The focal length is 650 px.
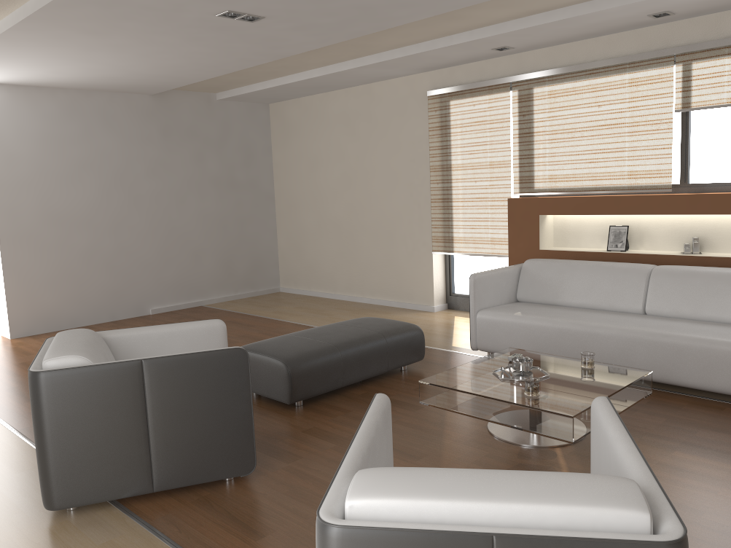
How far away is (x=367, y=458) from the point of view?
5.71 feet

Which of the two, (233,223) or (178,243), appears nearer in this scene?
(178,243)

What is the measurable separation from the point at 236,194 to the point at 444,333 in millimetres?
3684

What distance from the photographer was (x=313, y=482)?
9.91ft

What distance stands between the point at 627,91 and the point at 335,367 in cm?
328

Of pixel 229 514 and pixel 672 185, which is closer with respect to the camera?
pixel 229 514

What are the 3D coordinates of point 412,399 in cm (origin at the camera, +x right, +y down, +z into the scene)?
(30, 80, 413)

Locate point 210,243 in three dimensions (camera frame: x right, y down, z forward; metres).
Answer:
(-1.93, -0.39, 8.04)

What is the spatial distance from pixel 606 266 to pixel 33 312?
18.1 ft

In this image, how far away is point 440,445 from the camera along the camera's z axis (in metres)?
3.38

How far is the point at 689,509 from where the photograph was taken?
2.63 metres

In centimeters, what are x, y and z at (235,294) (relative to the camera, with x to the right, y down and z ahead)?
(-168, 27, 835)

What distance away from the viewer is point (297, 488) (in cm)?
296

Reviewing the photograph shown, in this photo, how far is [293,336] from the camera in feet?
14.8

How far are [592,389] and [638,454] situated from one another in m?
1.70

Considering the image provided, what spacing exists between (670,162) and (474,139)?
188 cm

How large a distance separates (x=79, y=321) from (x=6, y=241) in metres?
1.10

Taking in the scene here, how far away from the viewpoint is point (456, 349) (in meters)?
5.34

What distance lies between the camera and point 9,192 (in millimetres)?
6409

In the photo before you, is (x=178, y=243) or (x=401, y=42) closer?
(x=401, y=42)

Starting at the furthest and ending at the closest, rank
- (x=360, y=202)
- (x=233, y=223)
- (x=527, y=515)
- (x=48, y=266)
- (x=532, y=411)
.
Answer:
(x=233, y=223) > (x=360, y=202) > (x=48, y=266) > (x=532, y=411) > (x=527, y=515)

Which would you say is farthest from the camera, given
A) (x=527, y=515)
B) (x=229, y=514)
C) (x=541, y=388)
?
(x=541, y=388)

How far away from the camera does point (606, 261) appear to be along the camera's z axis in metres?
5.00
